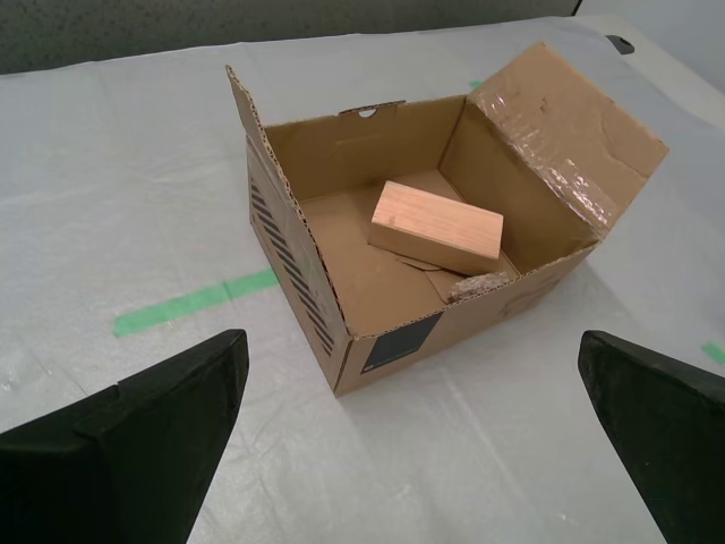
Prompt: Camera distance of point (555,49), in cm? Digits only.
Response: 77.4

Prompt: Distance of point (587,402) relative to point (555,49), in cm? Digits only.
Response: 64.8

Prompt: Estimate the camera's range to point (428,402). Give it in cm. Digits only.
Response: 37.2

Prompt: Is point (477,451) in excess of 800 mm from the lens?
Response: No.

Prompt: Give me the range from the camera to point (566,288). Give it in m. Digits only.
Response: 0.470

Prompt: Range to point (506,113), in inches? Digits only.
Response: 16.5

